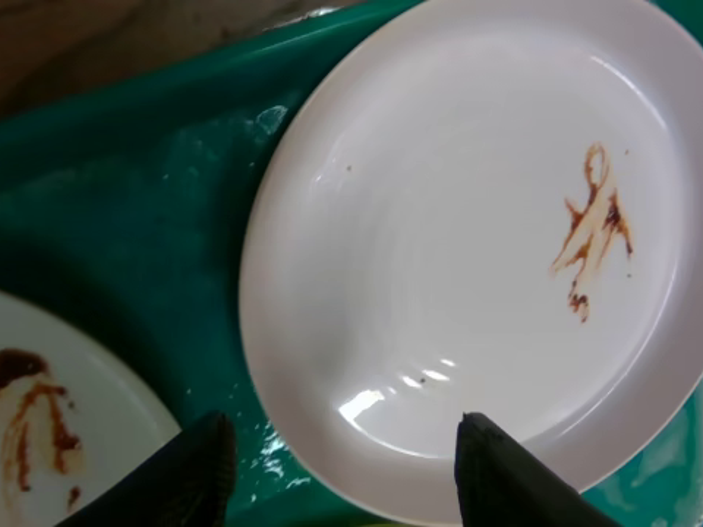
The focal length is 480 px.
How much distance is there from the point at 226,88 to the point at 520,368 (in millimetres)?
147

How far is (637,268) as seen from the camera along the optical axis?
7.44 inches

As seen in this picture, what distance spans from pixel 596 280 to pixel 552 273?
0.067 ft

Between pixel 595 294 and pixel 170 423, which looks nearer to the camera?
pixel 170 423

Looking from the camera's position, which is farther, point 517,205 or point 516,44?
point 517,205

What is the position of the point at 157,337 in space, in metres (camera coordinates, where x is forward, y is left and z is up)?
(0.153, 0.063, -0.024)

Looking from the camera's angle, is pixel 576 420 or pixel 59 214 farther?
pixel 576 420

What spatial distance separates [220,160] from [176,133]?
14mm

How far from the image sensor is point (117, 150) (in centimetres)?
13.4

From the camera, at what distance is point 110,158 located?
135 mm

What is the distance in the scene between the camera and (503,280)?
0.176m

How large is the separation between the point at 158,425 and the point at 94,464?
27 millimetres

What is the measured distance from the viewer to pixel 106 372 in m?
0.145

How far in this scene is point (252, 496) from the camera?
17.8cm

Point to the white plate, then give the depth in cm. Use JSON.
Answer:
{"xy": [498, 249], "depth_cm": 17.2}

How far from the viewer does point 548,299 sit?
7.21 inches

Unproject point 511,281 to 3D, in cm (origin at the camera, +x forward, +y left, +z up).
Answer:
(17.7, -5.9, -0.7)

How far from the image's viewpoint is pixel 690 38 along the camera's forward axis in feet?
0.479
